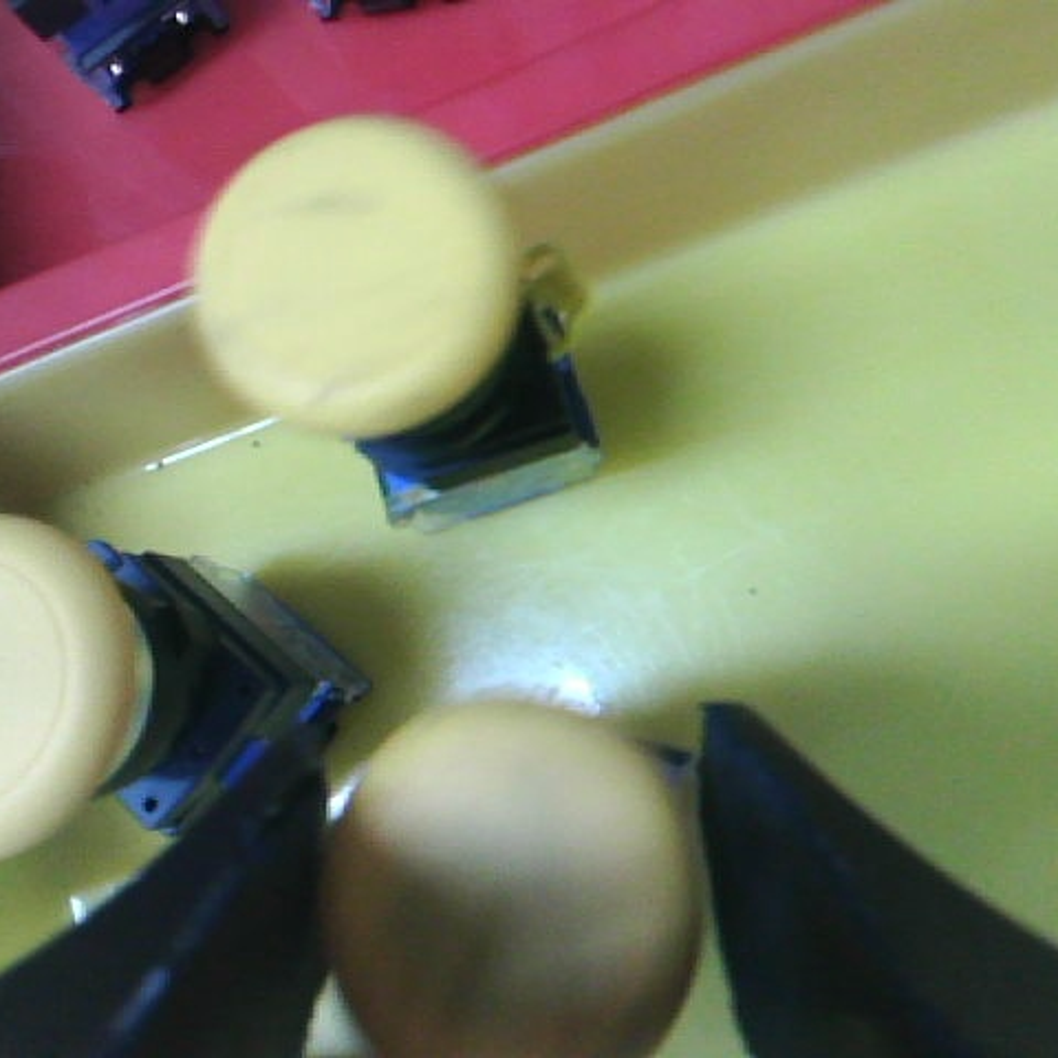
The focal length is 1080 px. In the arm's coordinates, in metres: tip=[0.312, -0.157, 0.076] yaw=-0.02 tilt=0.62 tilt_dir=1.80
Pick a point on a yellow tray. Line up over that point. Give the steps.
Yellow tray: at (953, 483)
Where the gripper would land: (532, 801)
Gap right in the picture ≈ 0.059 m
Gap up in the picture ≈ 0.047 m
Picture right, in the arm's axes = (cos(yaw), sin(yaw)) = (cos(-0.02), sin(-0.02)) = (1.000, -0.020)
Picture up, in the arm's axes = (-sin(yaw), cos(yaw)) = (0.020, 1.000)
Move = gap right · picture right + gap up · picture up = 0.059 · (1.000, -0.020) + 0.047 · (0.020, 1.000) = (0.060, 0.046) m
Goal = tip + move = (0.312, -0.157) + (0.060, 0.046) = (0.372, -0.111) m
Length of the move = √(0.060² + 0.046²) = 0.076 m
Already lined up (within 0.02 m)? 0.076 ≥ 0.02, so no
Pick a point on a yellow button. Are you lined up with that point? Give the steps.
Yellow button: at (512, 878)
Where the gripper would land: (532, 801)
Gap right in the picture ≈ 0.002 m
Gap up in the picture ≈ -0.006 m
Picture right, in the arm's axes = (cos(yaw), sin(yaw)) = (cos(-0.02), sin(-0.02)) = (1.000, -0.020)
Picture up, in the arm's axes = (-sin(yaw), cos(yaw)) = (0.020, 1.000)
Move = gap right · picture right + gap up · picture up = 0.002 · (1.000, -0.020) + (-0.006) · (0.020, 1.000) = (0.002, -0.006) m
Goal = tip + move = (0.312, -0.157) + (0.002, -0.006) = (0.314, -0.163) m
Length of the move = √(0.002² + (-0.006)²) = 0.006 m
Lined up (within 0.02 m)? 0.006 < 0.02, so yes
